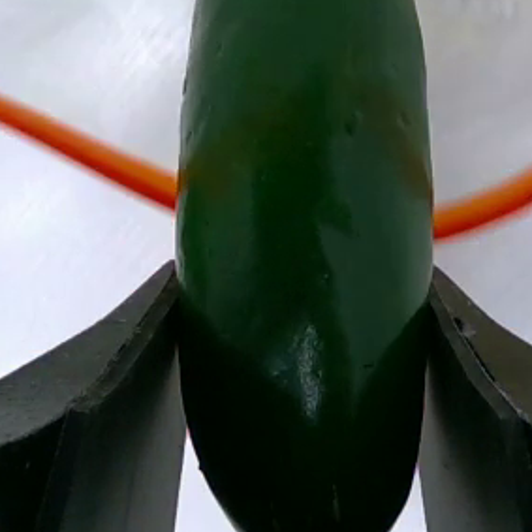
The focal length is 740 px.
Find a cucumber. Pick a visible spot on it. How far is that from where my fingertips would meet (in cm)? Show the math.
Where the fingertips would meet: pixel (302, 275), depth ≈ 14.9 cm
Cucumber: pixel (307, 192), depth ≈ 10.6 cm
Ahead = object depth - fingertip depth = 10.6 - 14.9 = -4.3 cm
Right of the fingertips ≈ 0.2 cm
Down from the fingertips ≈ -1.8 cm
Distance = sqrt(ahead^2 + right^2 + down^2) = sqrt((-4.3)^2 + 0.2^2 + (-1.8)^2) = 4.7 cm
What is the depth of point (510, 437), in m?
0.073
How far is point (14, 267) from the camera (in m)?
0.272
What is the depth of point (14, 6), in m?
0.278
